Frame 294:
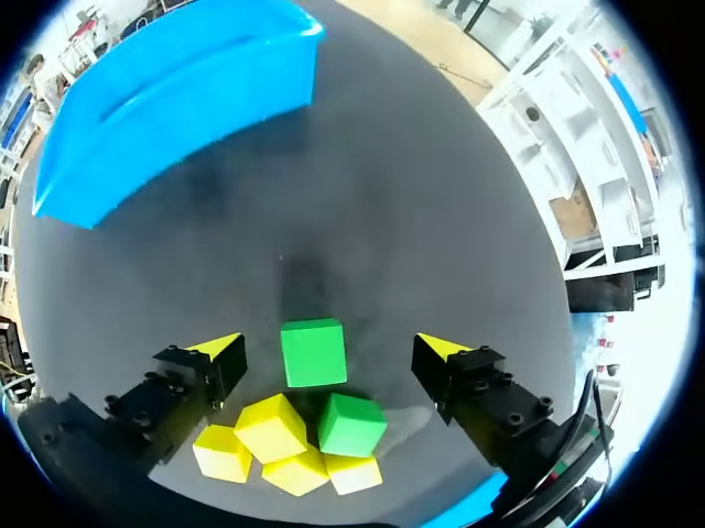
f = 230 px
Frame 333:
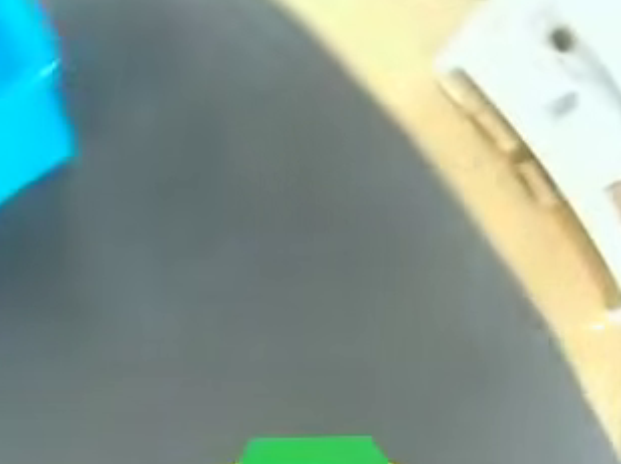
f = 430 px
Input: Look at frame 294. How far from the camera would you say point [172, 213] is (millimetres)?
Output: 123 millimetres
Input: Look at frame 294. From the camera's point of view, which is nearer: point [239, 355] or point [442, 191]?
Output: point [239, 355]
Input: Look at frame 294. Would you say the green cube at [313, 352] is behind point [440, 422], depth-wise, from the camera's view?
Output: no
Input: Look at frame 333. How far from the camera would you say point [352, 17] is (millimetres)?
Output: 1325 millimetres
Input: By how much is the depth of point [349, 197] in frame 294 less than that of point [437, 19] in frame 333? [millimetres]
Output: 1299 millimetres
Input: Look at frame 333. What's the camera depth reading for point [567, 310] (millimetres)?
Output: 1136 millimetres
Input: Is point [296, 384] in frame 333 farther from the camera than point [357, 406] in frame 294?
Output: yes
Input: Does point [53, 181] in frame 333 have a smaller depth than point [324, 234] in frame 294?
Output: no
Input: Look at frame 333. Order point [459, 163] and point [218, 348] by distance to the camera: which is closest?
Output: point [218, 348]
